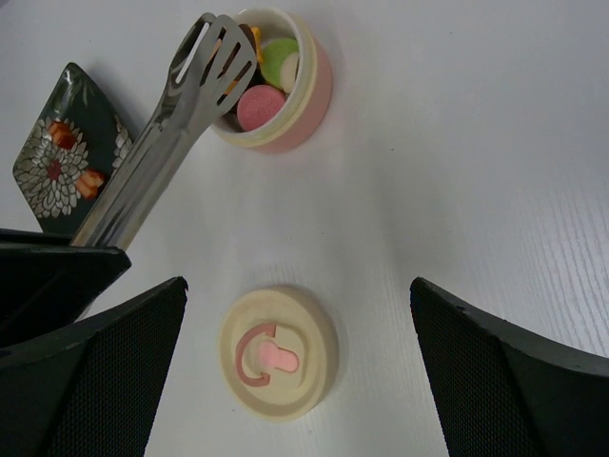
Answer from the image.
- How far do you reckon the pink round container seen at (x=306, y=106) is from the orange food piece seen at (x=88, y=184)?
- 310 millimetres
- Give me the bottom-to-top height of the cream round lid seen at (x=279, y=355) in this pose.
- 29 millimetres
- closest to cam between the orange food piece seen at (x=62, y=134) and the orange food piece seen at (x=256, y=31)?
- The orange food piece seen at (x=256, y=31)
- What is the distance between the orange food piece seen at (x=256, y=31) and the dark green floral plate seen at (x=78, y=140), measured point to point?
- 311 millimetres
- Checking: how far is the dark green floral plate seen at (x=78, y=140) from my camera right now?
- 479 millimetres
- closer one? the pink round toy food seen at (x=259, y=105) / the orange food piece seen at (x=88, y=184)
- The pink round toy food
